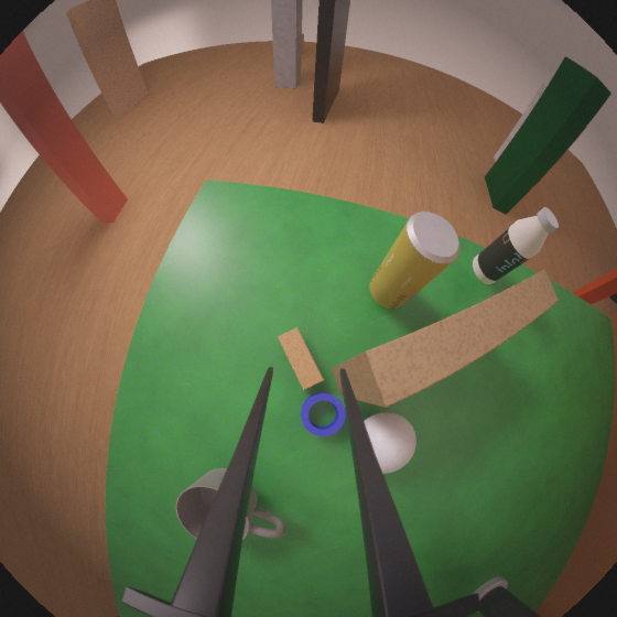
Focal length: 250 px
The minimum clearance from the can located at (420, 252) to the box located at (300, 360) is 10.1 cm.
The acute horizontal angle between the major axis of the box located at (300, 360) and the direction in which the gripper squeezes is 62 degrees.
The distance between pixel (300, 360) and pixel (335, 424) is 7.9 cm.
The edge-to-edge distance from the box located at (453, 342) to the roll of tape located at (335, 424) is 0.6 cm.
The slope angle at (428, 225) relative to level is 0 degrees.
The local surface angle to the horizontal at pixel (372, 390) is 90 degrees.
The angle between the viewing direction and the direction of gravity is 17 degrees.
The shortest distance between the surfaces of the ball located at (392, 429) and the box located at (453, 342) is 3.0 cm.
